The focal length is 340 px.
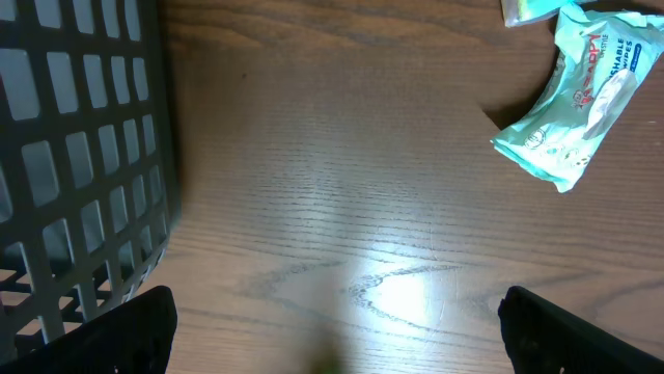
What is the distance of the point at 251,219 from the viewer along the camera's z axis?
0.301 meters

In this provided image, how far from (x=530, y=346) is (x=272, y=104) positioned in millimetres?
235

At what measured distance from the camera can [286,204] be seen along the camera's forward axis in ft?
0.962

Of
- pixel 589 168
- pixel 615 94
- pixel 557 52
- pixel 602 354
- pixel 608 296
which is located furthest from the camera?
pixel 608 296

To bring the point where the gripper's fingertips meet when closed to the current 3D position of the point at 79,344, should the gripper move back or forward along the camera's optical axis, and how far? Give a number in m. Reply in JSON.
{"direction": "back", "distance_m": 0.031}

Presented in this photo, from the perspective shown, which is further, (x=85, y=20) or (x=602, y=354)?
(x=85, y=20)

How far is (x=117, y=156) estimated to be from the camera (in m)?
0.194

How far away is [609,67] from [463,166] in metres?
0.108

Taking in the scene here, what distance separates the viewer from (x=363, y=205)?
287mm

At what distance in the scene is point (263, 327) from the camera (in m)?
0.339

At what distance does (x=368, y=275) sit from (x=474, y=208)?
11.0 cm

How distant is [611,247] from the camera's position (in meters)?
0.278

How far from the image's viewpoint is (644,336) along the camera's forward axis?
11.87 inches

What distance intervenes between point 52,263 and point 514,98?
296mm

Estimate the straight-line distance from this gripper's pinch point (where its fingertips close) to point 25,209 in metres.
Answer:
0.129

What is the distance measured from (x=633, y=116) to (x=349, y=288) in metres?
0.262

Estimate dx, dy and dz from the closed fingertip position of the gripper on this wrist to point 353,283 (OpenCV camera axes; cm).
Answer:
(1.8, 5.4, 21.7)

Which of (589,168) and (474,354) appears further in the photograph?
(474,354)

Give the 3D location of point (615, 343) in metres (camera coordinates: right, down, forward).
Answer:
(0.054, 0.030, 0.064)

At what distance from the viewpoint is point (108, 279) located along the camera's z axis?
194 millimetres

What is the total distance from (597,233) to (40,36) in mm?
378

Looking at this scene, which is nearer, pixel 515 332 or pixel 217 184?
pixel 515 332

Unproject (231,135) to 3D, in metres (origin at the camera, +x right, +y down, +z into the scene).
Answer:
(-0.085, -0.043, 0.278)

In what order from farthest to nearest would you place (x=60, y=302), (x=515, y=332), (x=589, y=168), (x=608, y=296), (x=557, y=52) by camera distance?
1. (x=608, y=296)
2. (x=589, y=168)
3. (x=557, y=52)
4. (x=60, y=302)
5. (x=515, y=332)

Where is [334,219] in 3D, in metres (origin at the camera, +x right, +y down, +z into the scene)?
(0.000, 0.028, 0.294)

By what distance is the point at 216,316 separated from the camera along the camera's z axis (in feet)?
1.115

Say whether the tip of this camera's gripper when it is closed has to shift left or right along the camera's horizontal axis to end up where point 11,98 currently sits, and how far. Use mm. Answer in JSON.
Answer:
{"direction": "left", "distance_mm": 120}
